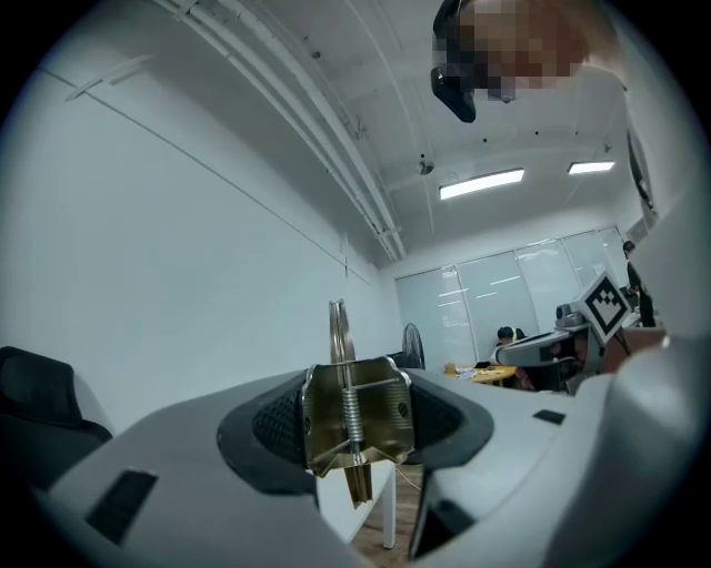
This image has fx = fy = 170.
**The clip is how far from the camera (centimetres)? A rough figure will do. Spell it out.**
twelve centimetres

